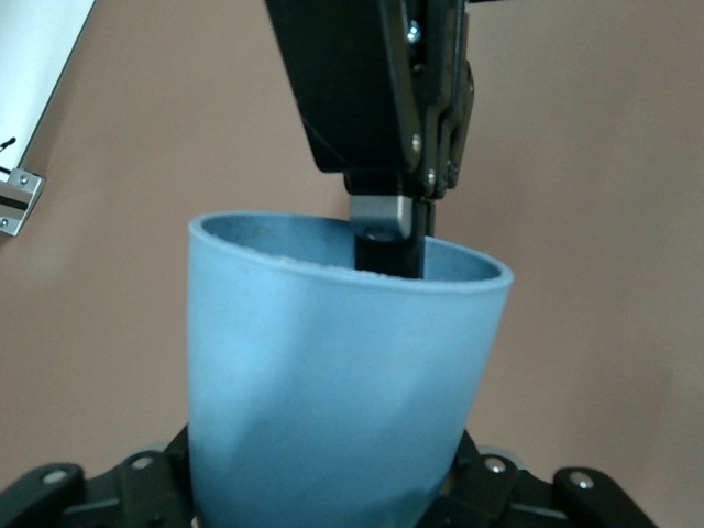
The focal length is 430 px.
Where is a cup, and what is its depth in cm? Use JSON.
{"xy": [336, 374], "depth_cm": 8.7}
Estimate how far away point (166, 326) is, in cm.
51.7
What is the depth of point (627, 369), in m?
0.504
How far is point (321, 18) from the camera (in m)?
0.104
